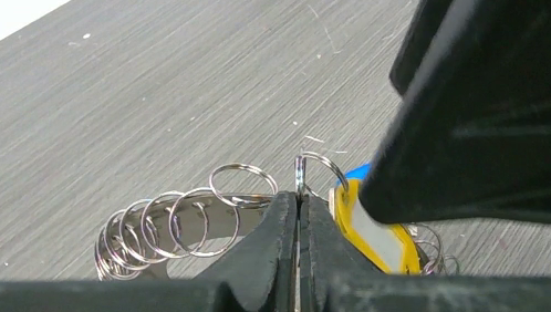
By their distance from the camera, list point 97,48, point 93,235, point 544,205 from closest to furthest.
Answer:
point 544,205 → point 93,235 → point 97,48

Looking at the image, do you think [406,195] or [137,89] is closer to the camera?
[406,195]

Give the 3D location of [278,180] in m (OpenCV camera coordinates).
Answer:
(0.003, 0.018, 0.343)

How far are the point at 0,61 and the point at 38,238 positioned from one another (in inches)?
11.42

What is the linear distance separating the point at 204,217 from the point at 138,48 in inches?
15.38

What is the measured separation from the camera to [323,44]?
1.458 feet

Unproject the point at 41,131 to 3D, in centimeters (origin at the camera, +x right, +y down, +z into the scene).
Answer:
(-21.1, -2.3, 44.4)

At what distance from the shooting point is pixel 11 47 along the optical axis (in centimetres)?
56.7

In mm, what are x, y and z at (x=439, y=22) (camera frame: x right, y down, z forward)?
(46, -37, 130)

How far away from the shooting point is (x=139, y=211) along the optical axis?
167mm

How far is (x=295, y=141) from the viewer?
367 millimetres

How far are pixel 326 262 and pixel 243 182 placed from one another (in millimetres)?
262

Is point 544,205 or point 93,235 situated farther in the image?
point 93,235

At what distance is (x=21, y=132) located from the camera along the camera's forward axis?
0.450 m

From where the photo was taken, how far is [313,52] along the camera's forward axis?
17.27 inches

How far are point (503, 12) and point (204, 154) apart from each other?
0.323m

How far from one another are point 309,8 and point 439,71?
43.5cm

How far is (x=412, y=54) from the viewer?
0.465 ft

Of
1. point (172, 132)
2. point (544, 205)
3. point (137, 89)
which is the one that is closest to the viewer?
point (544, 205)

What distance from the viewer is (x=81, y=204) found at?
37.0 cm

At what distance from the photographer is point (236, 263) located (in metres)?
0.091

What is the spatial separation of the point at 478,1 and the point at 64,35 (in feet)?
1.880

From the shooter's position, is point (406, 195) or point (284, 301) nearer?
point (284, 301)
